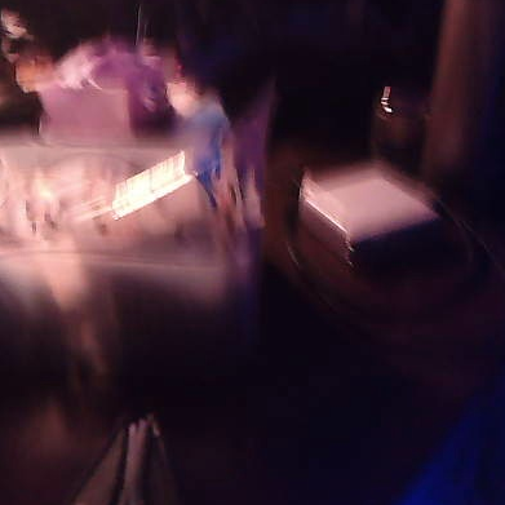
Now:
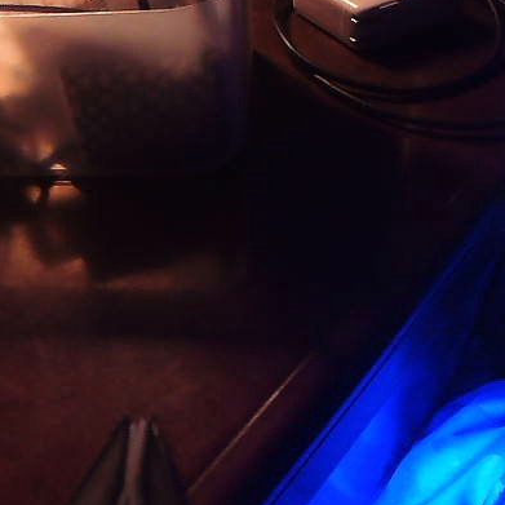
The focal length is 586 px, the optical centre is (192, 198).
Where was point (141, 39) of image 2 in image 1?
[179, 282]
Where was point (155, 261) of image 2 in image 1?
[178, 465]
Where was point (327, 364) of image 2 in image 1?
out of view
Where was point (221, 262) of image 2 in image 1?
[232, 470]
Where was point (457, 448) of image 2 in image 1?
out of view
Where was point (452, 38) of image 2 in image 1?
[431, 262]
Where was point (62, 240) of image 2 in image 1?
[101, 437]
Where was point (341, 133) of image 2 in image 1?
[336, 349]
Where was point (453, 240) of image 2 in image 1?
[425, 463]
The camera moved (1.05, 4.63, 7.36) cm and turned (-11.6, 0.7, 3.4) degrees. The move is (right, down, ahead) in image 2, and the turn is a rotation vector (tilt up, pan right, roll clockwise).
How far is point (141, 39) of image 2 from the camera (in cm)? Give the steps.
Same point in image 1: (179, 282)
Lens distortion: small
With the camera's turn undone = (179, 282) rotated by (11.6, -0.7, -3.4) degrees = (173, 164)
Parallax in y = 164 − 39 = 125 px
Pixels from centre = 164 − 198 = -34 px
Depth = (focal length × move down − pixels from centre × move ahead) ÷ parallax = (586 × 4.63 − (-34) × 7.36) ÷ 125 = (2713.18 − (-250.24)) ÷ 125 = 2963.42 ÷ 125 = 23.7 cm
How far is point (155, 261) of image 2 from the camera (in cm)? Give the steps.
Same point in image 1: (178, 465)
Lens distortion: small
With the camera's turn undone = (178, 465) rotated by (11.6, -0.7, -3.4) degrees = (183, 333)
Parallax in y = 333 − 261 = 72 px
Pixels from centre = 333 − 198 = 135 px
Depth = (focal length × move down − pixels from centre × move ahead) ÷ parallax = (586 × 4.63 − 135 × 7.36) ÷ 72 = (2713.18 − 993.6) ÷ 72 = 1719.58 ÷ 72 = 23.9 cm
